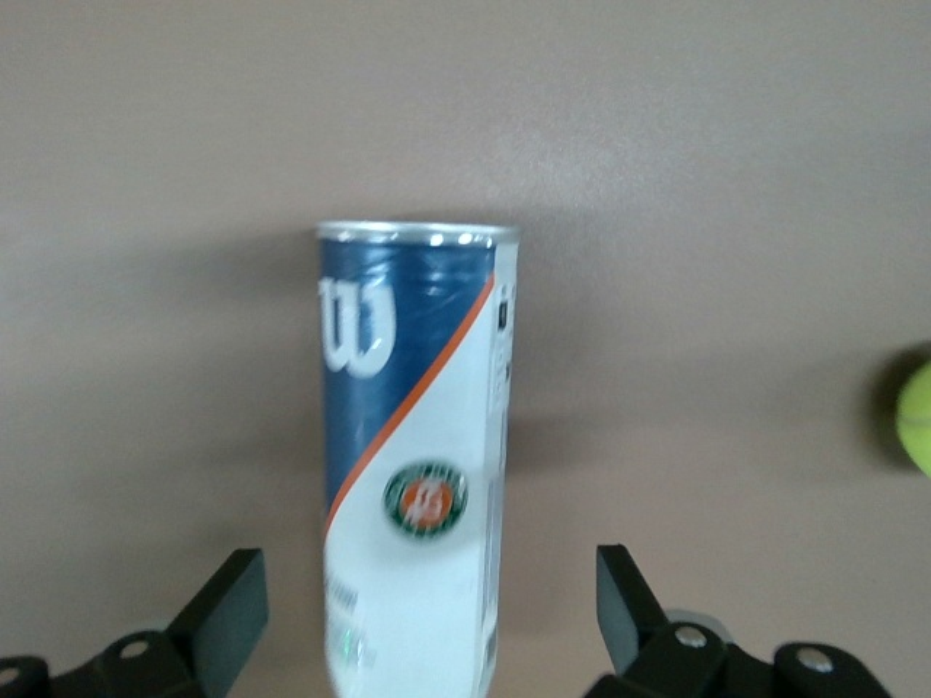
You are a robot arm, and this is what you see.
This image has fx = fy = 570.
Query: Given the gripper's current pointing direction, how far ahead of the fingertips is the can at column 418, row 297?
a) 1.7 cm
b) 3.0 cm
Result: b
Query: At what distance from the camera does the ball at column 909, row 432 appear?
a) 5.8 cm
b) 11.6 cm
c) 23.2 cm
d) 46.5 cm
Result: c
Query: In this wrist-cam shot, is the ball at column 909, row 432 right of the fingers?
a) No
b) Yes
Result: b
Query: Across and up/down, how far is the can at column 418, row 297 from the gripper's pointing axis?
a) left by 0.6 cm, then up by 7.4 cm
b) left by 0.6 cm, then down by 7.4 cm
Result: a
